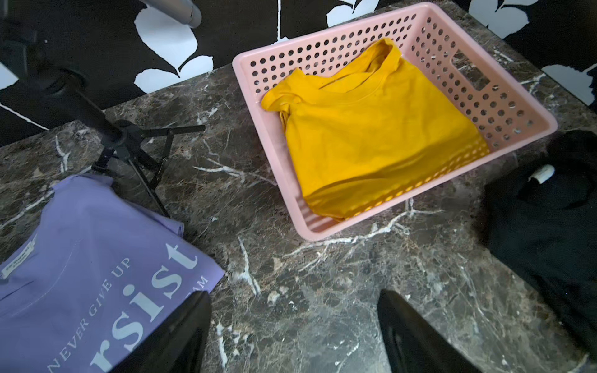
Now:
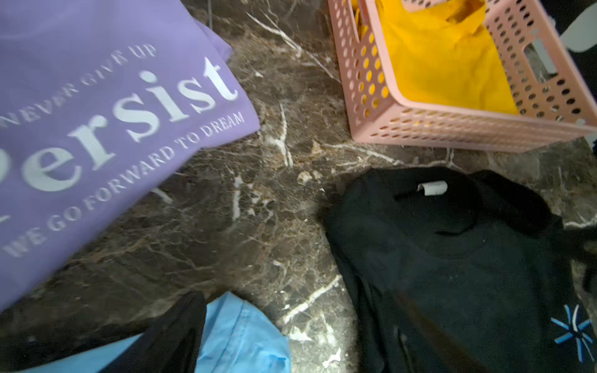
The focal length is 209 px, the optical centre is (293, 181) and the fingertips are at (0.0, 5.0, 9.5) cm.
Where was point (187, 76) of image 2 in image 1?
[156, 268]
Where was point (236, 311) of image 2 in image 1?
out of view
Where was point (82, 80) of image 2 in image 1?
[89, 312]
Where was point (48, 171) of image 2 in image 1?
out of view
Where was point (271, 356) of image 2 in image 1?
out of view
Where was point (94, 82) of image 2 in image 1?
[96, 311]
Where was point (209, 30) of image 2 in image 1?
[163, 217]
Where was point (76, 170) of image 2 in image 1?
out of view
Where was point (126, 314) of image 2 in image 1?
out of view
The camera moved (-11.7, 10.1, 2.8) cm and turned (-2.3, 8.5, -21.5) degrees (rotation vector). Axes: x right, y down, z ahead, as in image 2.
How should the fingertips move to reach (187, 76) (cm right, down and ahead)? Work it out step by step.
Match in image 1: (156, 268)
Lens distortion: small, but non-square pixels can throw off triangulation
Depth by eye ≈ 18.4 cm
Right of the camera ≈ -9.4 cm
Down from the camera ≈ -8.7 cm
Offset = (right, down, depth) - fingertips = (-9.4, -8.7, 18.4) - (0.0, 5.0, 9.5) = (-9.4, -13.7, 8.9) cm
Between the fingers? no
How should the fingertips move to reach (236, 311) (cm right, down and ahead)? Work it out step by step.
Match in image 1: out of view, so can't triangulate
Depth by eye ≈ 15.5 cm
Right of the camera ≈ -4.2 cm
Down from the camera ≈ 9.0 cm
Offset = (right, down, depth) - fingertips = (-4.2, 9.0, 15.5) - (0.0, 5.0, 9.5) = (-4.2, 4.0, 6.0) cm
Between the fingers? no
